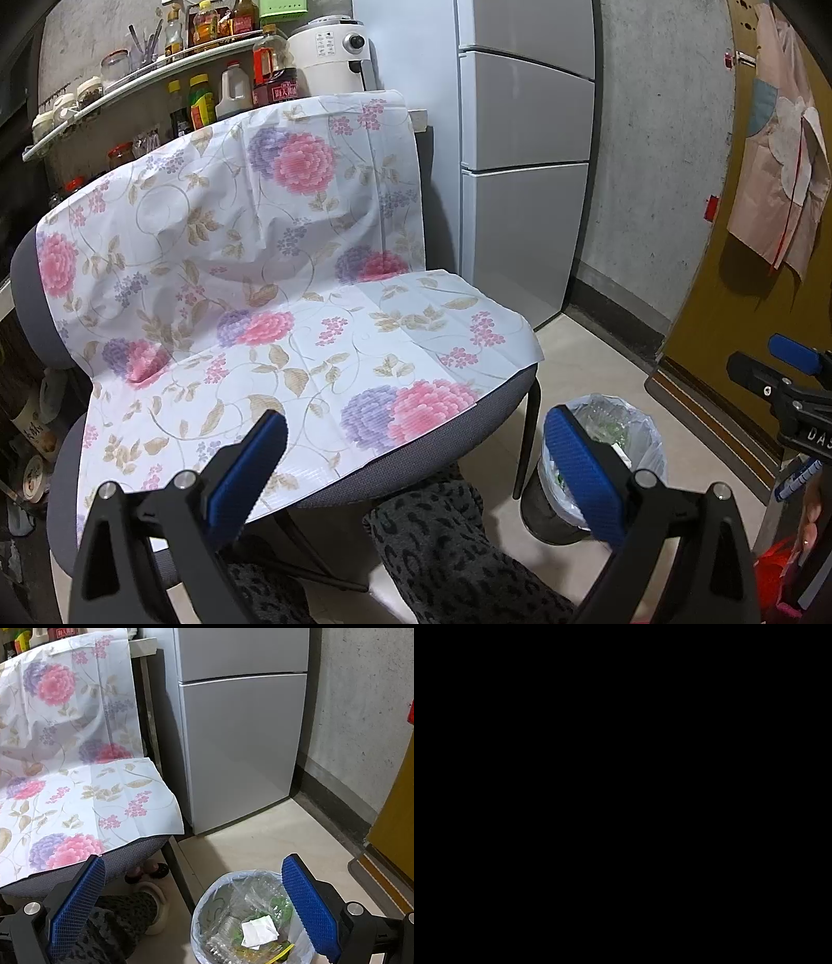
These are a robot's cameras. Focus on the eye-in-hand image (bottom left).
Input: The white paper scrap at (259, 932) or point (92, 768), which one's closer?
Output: white paper scrap at (259, 932)
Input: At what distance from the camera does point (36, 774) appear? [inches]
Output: 22.0
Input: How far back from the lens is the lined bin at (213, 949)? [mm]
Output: 416
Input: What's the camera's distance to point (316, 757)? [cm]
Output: 100.1
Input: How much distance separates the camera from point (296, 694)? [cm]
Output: 79.0
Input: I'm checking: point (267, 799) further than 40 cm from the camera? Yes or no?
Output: yes
